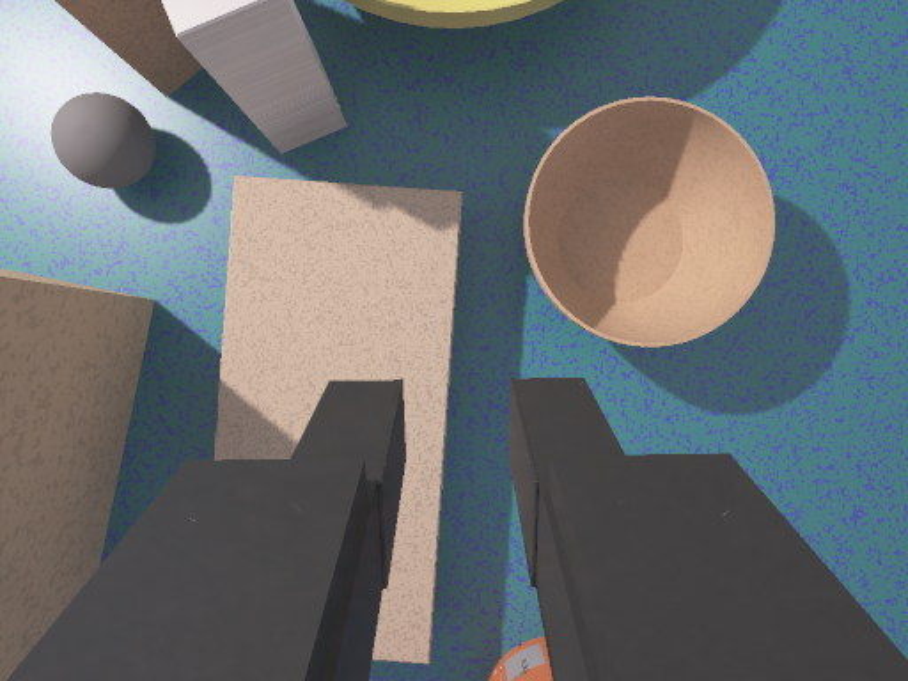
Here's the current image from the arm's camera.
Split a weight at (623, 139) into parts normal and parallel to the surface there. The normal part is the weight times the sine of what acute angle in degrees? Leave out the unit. 27
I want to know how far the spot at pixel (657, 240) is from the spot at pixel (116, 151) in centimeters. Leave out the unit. 25.4
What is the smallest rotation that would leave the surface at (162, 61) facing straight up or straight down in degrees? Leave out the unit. 90
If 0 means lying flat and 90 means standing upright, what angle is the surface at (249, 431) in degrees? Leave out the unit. 0
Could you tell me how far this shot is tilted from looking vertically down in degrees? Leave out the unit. 0
